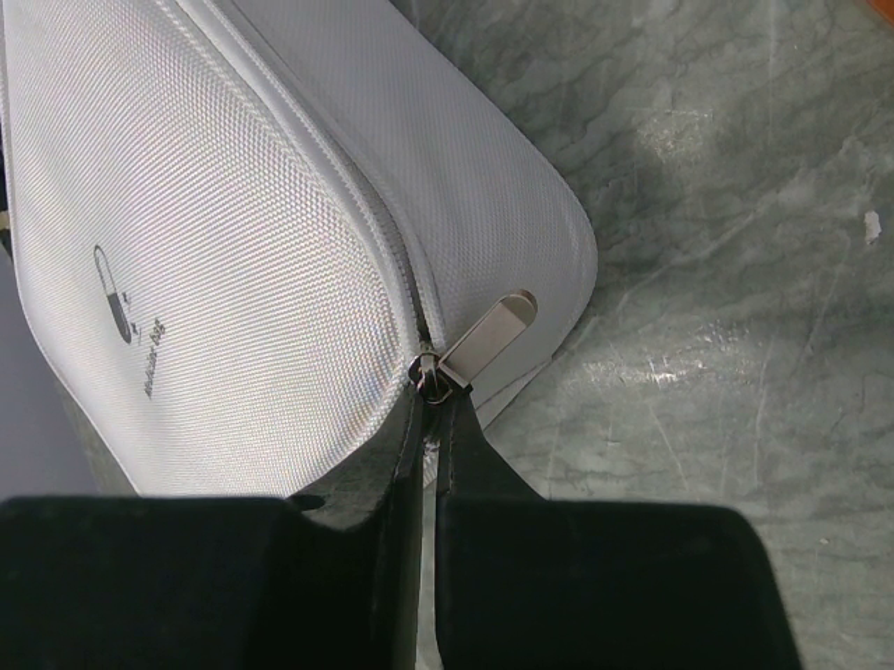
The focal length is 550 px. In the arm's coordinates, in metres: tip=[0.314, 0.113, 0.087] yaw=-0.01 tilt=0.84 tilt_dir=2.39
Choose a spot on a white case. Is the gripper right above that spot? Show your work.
White case: at (294, 196)
Spot straight below the gripper: (505, 365)
Error right in the picture: about -0.026 m
Error up in the picture: about 0.054 m
Picture right, in the arm's axes = (cos(yaw), sin(yaw)) = (cos(-0.01), sin(-0.01)) = (1.000, -0.010)
Picture up, in the arm's axes = (-sin(yaw), cos(yaw)) = (0.010, 1.000)
Move = error right * picture right + error up * picture up = -0.026 * (1.000, -0.010) + 0.054 * (0.010, 1.000) = (-0.025, 0.054) m
Target = tip + move = (0.314, 0.113) + (-0.025, 0.054) = (0.289, 0.167) m
Length of the move = sqrt((-0.025)^2 + 0.054^2) = 0.060 m
Lined up (within 0.02 m)? 0.060 >= 0.02, so no
